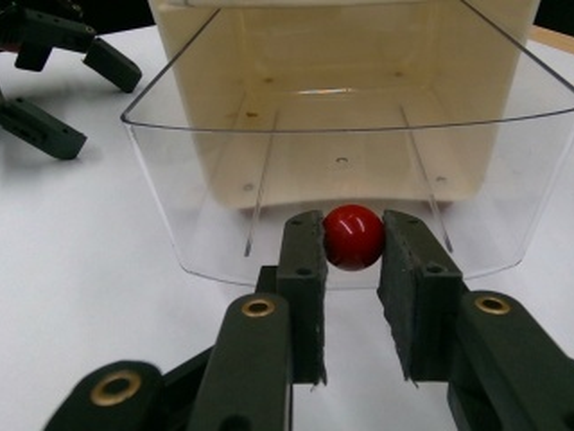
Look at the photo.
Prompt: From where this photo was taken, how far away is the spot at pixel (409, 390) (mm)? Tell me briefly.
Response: Roughly 129 millimetres.

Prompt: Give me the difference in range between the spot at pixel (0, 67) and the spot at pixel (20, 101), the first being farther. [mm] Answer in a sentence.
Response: My estimate is 146 millimetres.

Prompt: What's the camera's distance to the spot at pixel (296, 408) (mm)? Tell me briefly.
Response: 129 millimetres, roughly.

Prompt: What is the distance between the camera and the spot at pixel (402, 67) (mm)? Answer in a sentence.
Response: The spot at pixel (402, 67) sits about 277 millimetres away.

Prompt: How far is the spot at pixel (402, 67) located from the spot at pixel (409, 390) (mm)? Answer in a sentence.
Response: My estimate is 228 millimetres.

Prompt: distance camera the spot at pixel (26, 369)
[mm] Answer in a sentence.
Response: That's 151 millimetres.

